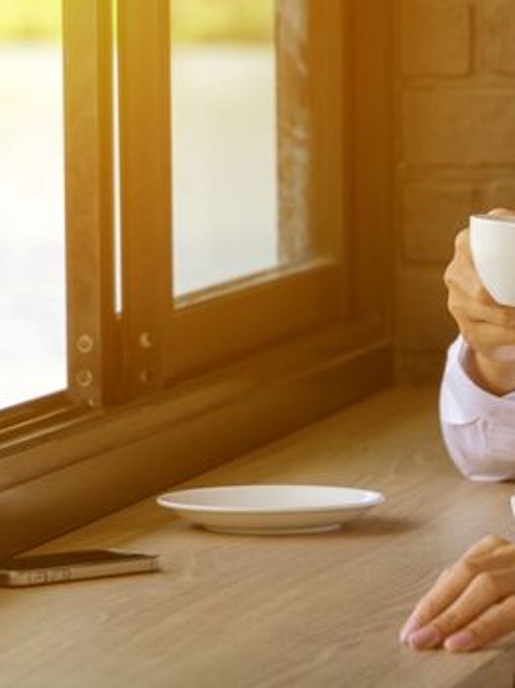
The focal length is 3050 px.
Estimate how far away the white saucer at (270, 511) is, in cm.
235.1
